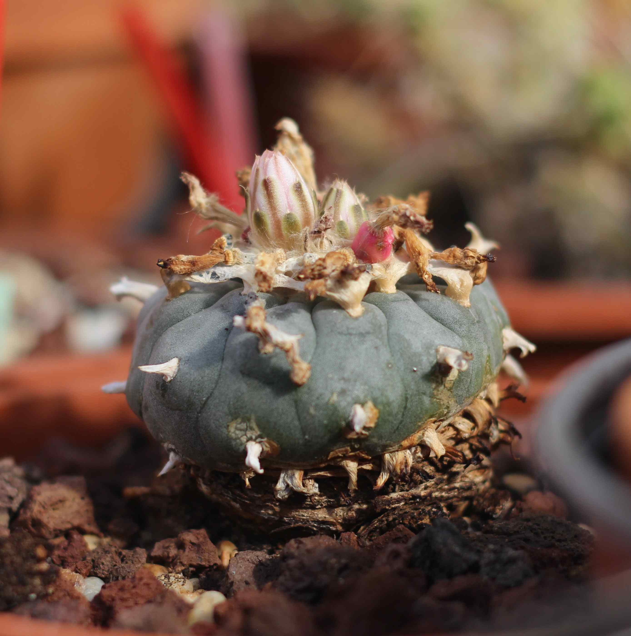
which nearer the white pebble at (205,607) or the red stake at (182,108) ... the white pebble
the peyote cactus at (323,355) measured width ... 0.04m
point-to-point distance the peyote cactus at (323,355)–the red stake at (182,108) ... 0.18m
